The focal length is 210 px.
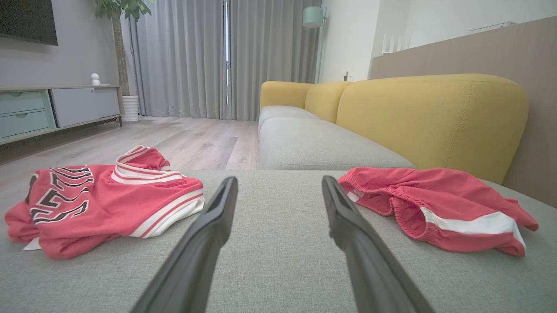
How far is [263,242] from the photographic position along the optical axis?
27.2 cm

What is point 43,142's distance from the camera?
6.036ft

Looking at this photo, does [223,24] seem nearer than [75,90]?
No

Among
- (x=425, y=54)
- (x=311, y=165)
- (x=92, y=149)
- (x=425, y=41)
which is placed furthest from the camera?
(x=92, y=149)

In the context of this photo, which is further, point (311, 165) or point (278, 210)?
point (311, 165)

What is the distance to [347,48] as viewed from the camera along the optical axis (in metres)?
2.37

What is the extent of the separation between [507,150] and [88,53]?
3.80m

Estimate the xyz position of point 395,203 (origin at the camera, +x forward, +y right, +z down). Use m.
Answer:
(0.311, 0.173, 0.055)

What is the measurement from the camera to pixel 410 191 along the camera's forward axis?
13.12 inches

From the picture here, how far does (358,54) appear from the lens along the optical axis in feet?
6.89

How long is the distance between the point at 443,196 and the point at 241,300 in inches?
12.53

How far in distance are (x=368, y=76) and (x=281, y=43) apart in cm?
218.6

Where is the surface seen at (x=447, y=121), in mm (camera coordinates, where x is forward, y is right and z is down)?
(729, 592, -156)

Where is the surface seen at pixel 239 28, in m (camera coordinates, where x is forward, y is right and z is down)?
(3.393, -0.630, -2.238)

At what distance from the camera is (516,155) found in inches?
29.39

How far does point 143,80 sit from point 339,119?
3448 mm

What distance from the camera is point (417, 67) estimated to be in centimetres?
129.0

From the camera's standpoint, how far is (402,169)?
0.36 meters

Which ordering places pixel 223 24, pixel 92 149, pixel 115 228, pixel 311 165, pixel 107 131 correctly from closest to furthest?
pixel 115 228 → pixel 311 165 → pixel 92 149 → pixel 107 131 → pixel 223 24

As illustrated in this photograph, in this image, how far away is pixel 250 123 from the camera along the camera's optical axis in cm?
350.6

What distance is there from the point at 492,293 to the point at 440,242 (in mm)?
71

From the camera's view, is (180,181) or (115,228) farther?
(180,181)

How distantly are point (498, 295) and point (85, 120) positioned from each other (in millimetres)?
2882
